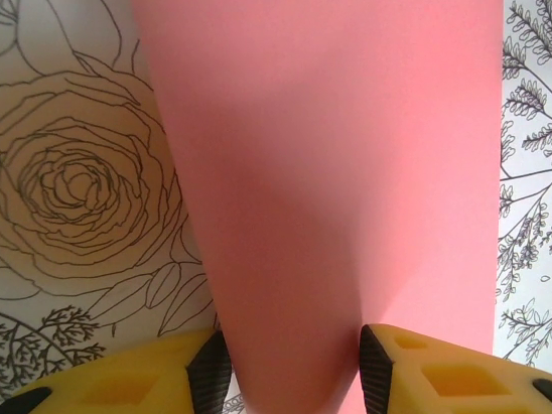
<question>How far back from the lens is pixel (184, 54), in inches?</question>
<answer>2.7 in</answer>
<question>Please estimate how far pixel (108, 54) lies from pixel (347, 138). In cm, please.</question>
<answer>4.9 cm</answer>
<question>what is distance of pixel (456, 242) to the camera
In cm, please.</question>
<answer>11.2 cm</answer>
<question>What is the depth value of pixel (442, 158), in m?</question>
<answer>0.100 m</answer>
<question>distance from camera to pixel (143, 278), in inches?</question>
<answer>3.2 in</answer>
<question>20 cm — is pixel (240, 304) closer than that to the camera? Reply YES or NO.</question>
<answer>YES</answer>
